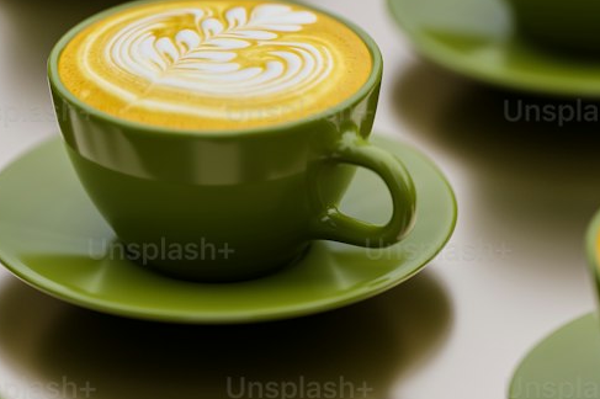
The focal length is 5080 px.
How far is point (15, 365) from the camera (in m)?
1.507
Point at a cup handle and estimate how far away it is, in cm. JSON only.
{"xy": [391, 181], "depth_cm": 149.0}
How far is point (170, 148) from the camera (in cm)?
147.0
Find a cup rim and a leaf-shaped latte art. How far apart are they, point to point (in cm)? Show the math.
Cup rim: pixel (213, 132), depth ≈ 146.7 cm
Leaf-shaped latte art: pixel (216, 62), depth ≈ 150.7 cm
Gap across the image ≈ 2.1 cm
Depth gap = 150.7 - 146.7 = 4.0 cm
Distance = √(gap across the image² + depth gap²) = √(2.1² + 4.0²) = 4.5 cm
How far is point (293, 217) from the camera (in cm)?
149.0
